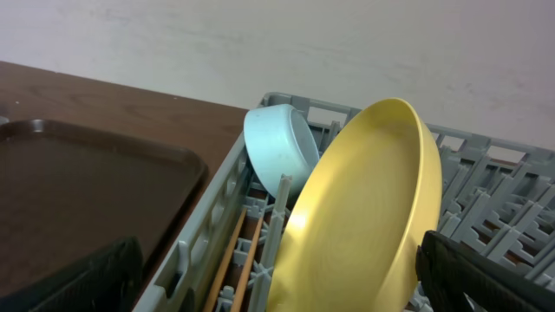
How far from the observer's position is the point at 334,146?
0.856 feet

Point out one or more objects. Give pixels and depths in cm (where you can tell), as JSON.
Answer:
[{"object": "light blue bowl", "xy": [273, 148], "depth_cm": 29.0}, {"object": "chopsticks", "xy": [249, 260], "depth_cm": 27.4}, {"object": "yellow plate", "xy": [364, 208], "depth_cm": 20.4}, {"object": "dark brown serving tray", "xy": [79, 181], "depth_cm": 34.5}, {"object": "grey rack", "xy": [199, 251]}]

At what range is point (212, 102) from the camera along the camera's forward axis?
24.01 inches

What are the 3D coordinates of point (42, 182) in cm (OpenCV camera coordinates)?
(-27.8, 3.3, 33.4)

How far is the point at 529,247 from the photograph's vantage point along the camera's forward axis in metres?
0.367

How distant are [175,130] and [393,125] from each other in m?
0.391

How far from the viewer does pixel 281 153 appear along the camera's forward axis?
11.42 inches

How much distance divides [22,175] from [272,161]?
1.009 feet

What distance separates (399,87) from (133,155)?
0.497m

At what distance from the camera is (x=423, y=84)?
0.551 m

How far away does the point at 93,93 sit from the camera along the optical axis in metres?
0.564

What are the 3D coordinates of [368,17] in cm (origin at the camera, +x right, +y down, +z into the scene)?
(16.7, -24.6, 50.2)

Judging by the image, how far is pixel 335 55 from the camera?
1.760 ft

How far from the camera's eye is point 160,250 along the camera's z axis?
0.282 meters

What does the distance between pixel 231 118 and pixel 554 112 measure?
2.099ft

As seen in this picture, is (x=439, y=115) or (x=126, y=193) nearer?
(x=126, y=193)

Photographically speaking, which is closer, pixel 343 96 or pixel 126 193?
pixel 126 193

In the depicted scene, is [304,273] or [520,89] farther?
[520,89]
